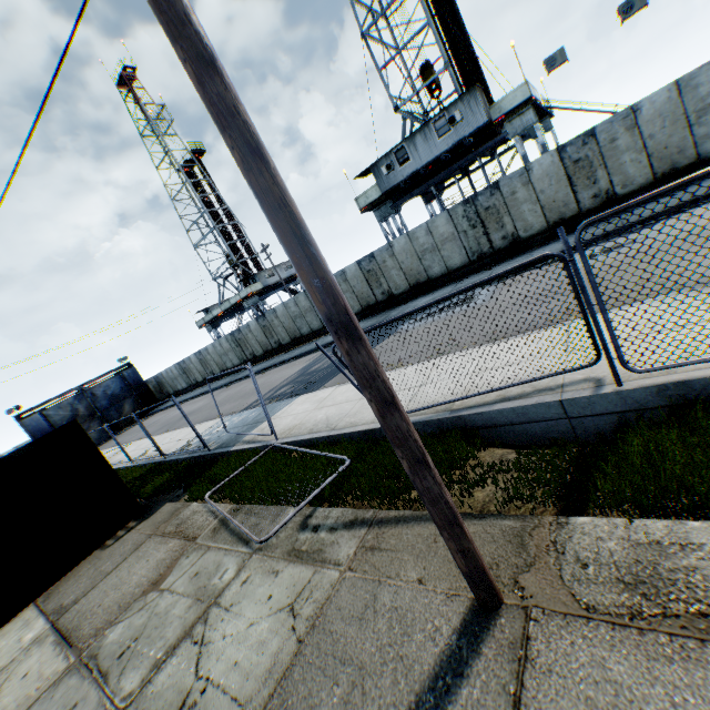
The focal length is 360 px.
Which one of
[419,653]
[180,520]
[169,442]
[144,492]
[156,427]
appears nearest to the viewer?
[419,653]

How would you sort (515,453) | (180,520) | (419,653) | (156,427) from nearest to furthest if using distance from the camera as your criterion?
(419,653) < (515,453) < (180,520) < (156,427)

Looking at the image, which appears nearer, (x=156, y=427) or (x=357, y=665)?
(x=357, y=665)

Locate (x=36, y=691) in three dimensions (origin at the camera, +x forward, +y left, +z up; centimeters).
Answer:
(486, 436, -461)

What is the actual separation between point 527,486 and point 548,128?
29823 mm

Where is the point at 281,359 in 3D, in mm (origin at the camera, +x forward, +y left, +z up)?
(24875, 5169, -350)

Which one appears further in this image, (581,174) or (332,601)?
(581,174)

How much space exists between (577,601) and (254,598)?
359 centimetres

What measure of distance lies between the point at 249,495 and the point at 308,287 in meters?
6.20

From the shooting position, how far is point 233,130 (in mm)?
2090

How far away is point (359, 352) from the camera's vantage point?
7.87 feet

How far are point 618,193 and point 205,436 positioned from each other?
62.5ft

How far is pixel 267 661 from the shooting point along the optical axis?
3.50 meters

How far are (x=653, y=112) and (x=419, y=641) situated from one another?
17.7 meters

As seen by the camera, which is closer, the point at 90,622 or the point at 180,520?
the point at 90,622

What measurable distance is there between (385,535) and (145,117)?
57.8 m

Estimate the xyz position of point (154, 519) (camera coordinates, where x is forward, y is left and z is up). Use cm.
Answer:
(860, 485, -399)

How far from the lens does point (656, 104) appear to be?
1247 cm

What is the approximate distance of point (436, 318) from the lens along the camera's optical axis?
14.0 meters

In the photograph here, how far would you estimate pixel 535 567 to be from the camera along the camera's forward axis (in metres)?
3.05

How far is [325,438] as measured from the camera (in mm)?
8148

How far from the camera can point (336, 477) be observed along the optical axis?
20.4 feet

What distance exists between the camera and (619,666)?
2229mm
